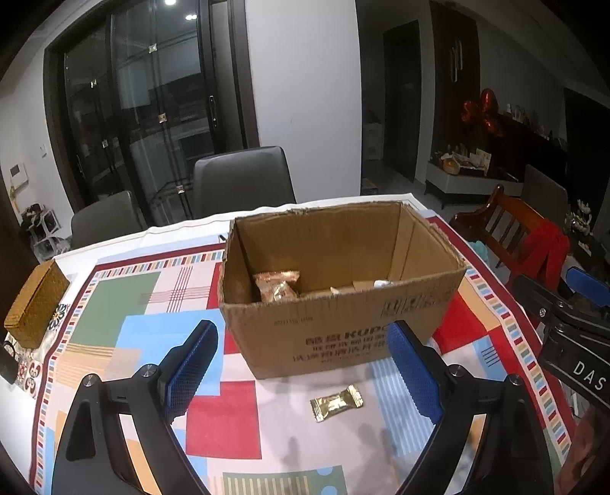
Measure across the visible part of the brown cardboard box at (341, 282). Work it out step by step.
Actual size ≈ 20.1 cm
Opposite edges: (333, 206), (350, 365)
Size in pixels = √((350 - 333)² + (365 - 206)²) = 160 px
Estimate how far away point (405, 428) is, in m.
0.202
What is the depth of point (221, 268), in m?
0.210
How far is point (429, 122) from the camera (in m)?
1.912
